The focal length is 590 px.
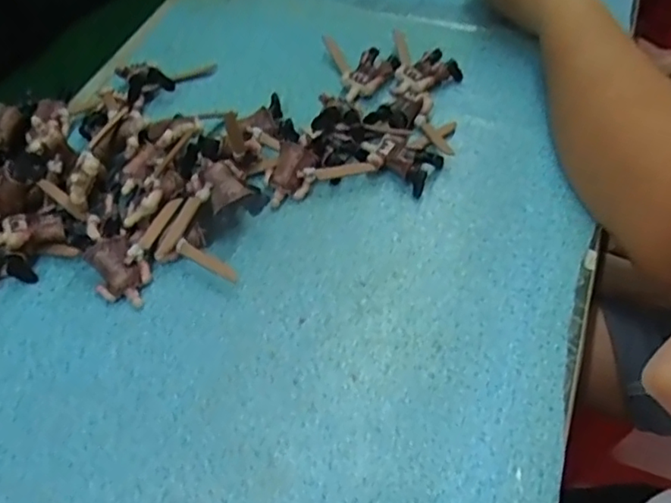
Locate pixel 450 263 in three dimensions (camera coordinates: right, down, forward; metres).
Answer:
(0.077, 0.008, 0.394)

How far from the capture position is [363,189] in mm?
435

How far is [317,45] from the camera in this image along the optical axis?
527mm

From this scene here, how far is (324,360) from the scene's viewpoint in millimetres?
359

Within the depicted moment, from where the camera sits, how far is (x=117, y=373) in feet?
1.164

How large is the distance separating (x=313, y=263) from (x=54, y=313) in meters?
0.170

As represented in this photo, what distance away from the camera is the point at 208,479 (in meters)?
0.319

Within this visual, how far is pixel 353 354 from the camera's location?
14.15 inches

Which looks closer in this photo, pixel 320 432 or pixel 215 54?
pixel 320 432

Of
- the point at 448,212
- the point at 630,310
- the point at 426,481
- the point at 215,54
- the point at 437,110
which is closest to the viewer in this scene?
the point at 426,481

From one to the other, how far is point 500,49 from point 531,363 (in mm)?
294

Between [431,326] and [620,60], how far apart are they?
0.727ft

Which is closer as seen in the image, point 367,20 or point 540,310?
point 540,310

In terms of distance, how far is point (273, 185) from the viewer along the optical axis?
0.425 meters

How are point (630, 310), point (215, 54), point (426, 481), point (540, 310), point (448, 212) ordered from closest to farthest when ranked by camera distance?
point (426, 481) → point (540, 310) → point (448, 212) → point (215, 54) → point (630, 310)

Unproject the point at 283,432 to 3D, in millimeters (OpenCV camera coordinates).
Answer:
(-29, 102, 333)

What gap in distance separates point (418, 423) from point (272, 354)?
0.313 feet

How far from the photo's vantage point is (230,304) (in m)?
0.381

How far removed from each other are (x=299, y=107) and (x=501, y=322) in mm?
241

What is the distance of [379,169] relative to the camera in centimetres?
43.9

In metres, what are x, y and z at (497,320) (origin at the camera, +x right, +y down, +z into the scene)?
(0.101, 0.043, 0.369)

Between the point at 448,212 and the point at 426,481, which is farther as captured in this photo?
the point at 448,212

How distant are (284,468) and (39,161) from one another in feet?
0.885
